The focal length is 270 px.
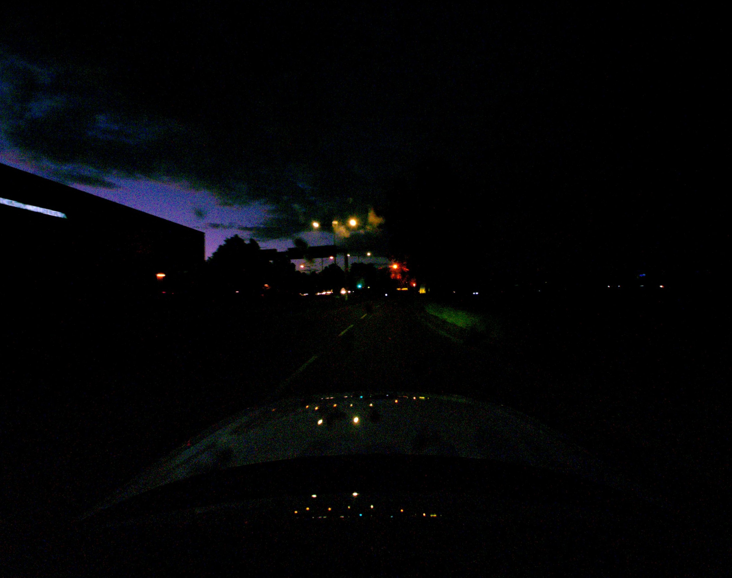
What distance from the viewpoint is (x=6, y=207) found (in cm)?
2911

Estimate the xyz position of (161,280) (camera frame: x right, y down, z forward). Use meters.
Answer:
(-32.84, -1.14, 42.81)

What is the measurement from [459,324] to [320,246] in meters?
31.2

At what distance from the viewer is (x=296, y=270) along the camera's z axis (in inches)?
2866

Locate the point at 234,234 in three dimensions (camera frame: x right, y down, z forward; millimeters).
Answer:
(-28927, -10918, 57901)

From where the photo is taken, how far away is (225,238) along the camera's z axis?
56832mm

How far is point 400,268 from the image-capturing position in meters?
33.2

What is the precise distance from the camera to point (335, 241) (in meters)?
27.7

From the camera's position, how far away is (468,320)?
28.3 ft

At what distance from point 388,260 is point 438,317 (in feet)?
74.2

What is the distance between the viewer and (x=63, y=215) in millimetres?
34327

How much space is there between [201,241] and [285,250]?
35.4m

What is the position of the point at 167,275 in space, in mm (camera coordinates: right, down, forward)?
(-38619, -2325, 52044)

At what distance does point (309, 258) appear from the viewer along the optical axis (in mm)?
38202

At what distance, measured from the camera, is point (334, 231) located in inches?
1095

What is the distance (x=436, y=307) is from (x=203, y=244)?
64217 mm
